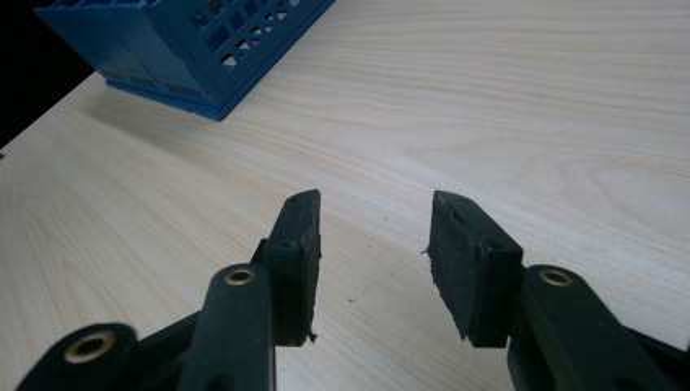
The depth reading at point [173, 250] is 218 mm.
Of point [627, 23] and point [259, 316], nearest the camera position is point [259, 316].
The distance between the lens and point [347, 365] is 143 mm.
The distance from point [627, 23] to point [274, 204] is 224 mm.
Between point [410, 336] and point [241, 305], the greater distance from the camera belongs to point [410, 336].
